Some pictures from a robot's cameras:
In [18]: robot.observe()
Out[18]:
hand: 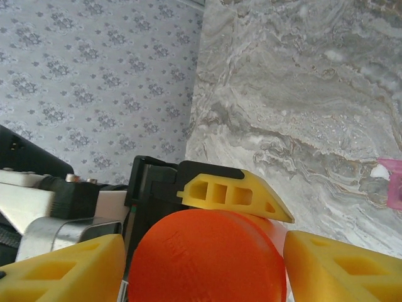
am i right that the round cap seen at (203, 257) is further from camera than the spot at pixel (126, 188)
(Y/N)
N.
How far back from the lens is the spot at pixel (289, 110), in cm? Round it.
42 centimetres.
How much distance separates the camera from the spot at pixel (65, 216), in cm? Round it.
11 centimetres.
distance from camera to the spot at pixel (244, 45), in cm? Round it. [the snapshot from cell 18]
54 centimetres.
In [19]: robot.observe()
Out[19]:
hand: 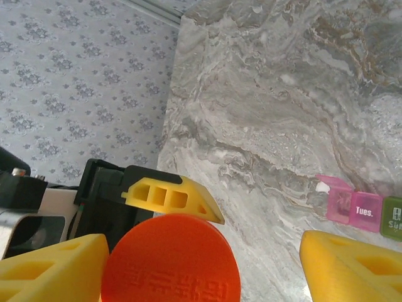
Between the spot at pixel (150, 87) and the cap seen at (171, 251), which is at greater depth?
The spot at pixel (150, 87).
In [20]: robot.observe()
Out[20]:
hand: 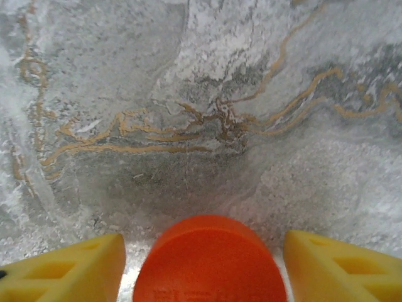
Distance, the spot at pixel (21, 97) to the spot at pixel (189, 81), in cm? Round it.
6 centimetres.
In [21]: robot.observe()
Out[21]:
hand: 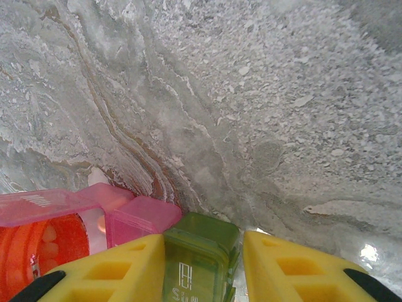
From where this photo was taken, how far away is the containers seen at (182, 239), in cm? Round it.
9 centimetres.
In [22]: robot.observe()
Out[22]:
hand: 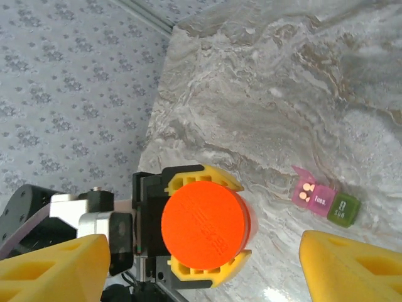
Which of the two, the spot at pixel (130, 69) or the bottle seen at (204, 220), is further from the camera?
The spot at pixel (130, 69).
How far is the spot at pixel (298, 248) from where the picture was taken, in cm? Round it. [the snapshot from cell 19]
34 centimetres.
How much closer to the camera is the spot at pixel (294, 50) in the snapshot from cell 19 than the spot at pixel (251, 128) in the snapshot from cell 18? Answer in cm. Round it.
11 centimetres.
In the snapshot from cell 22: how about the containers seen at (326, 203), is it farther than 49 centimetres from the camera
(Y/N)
N.
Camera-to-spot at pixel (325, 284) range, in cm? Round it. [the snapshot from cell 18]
6 centimetres.
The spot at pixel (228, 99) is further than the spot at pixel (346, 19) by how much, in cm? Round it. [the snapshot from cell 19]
18 centimetres.
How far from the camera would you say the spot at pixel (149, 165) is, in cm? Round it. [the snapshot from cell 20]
9 centimetres.
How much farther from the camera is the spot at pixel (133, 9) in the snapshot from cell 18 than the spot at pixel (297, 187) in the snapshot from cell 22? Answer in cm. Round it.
29 centimetres.
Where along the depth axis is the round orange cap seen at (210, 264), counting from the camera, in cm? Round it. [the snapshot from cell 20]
8 centimetres.
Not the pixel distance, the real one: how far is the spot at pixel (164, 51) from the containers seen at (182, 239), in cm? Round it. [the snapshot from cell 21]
7 centimetres.
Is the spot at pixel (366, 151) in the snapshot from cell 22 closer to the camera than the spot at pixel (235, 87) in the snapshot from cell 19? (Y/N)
Y.
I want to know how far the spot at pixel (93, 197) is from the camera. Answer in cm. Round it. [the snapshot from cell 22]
18 centimetres.
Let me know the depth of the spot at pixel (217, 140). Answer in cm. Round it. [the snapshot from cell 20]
9 centimetres.
